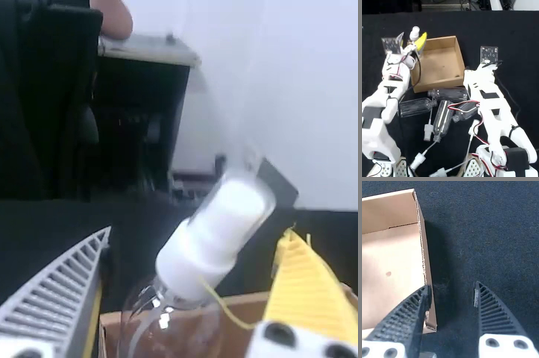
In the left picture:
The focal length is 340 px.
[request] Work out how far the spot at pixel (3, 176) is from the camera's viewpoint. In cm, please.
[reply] about 52.5 cm
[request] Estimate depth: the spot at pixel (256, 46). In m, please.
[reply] about 1.505 m
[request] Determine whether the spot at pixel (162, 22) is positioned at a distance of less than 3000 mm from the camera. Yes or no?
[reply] yes
